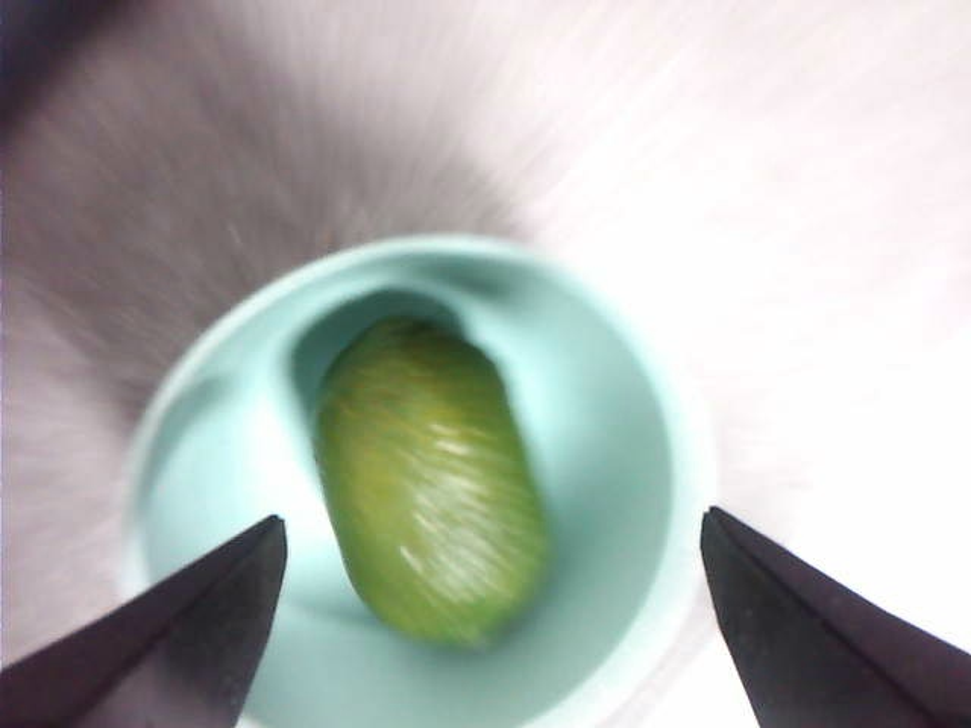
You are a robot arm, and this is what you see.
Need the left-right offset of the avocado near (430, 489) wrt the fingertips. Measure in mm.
left: 15 millimetres
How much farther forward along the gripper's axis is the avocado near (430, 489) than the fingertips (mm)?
24 millimetres
